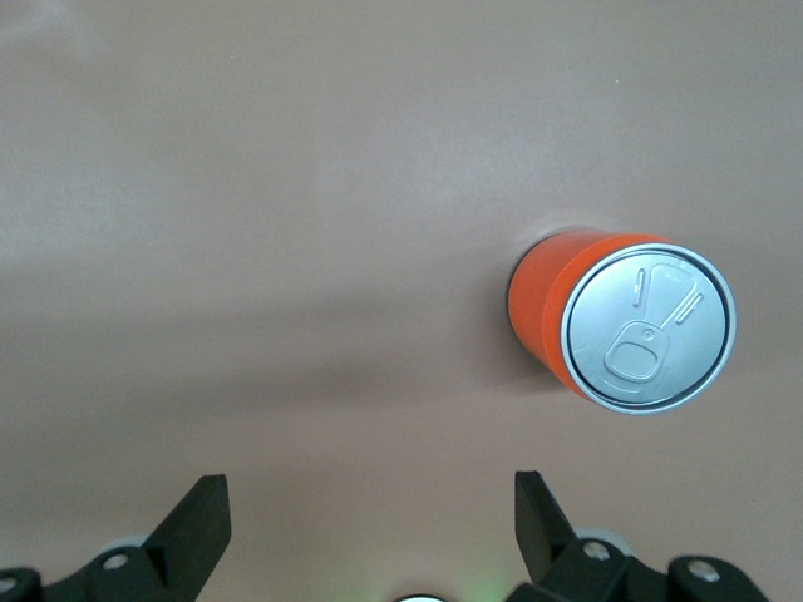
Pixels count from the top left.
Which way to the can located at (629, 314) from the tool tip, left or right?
Right
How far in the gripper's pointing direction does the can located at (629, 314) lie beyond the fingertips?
Approximately 290 mm
